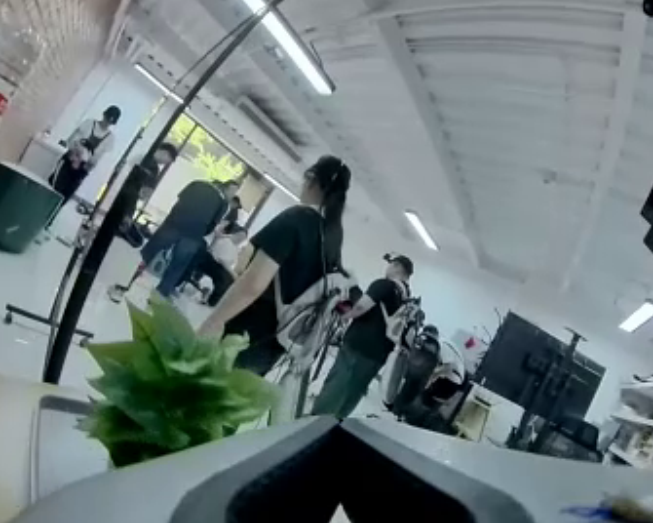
| distance from camera to pixel x=462, y=170 | 9.5 feet |
| real distance pixel x=552, y=53 to pixel x=628, y=209 | 5.1 feet |
| pixel x=628, y=209 distance to camera | 5.6 feet |
